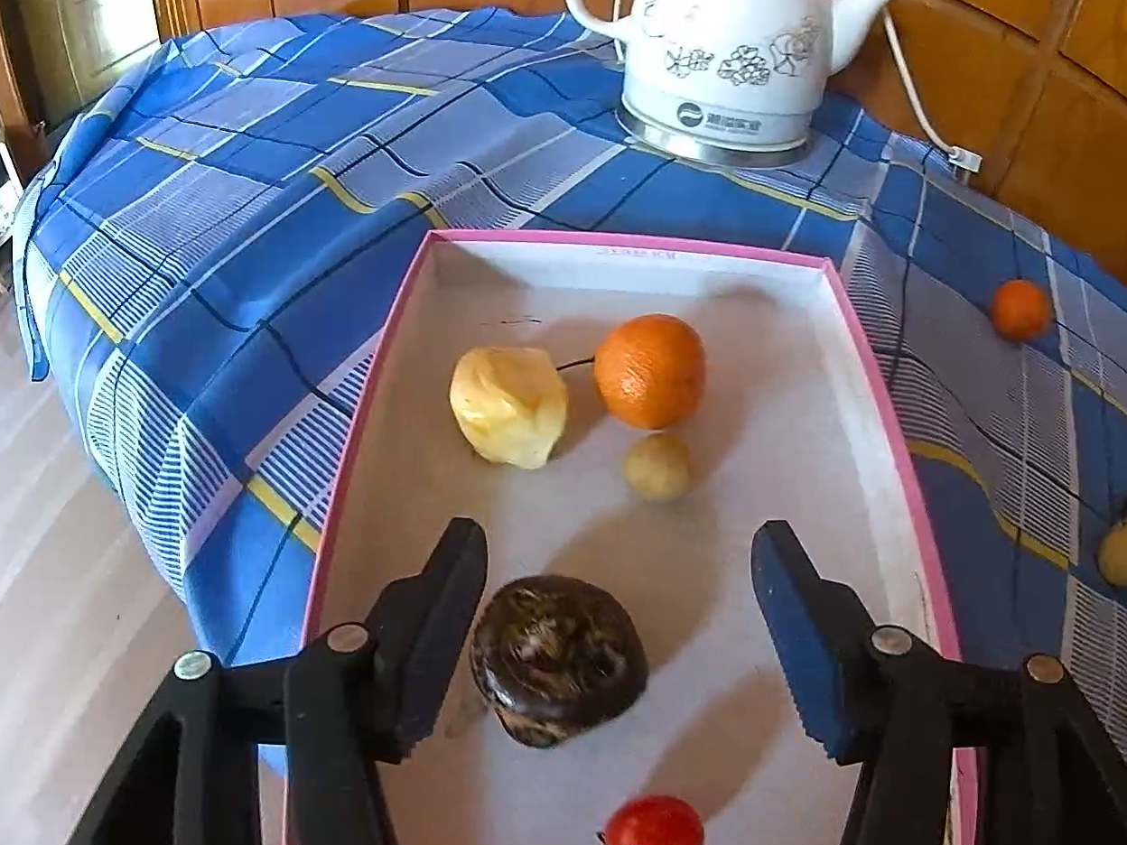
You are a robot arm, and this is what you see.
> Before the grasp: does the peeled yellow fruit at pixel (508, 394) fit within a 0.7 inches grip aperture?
nope
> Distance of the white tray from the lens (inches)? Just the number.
8
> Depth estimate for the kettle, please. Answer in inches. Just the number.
11
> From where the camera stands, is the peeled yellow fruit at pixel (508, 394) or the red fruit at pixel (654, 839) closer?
red fruit
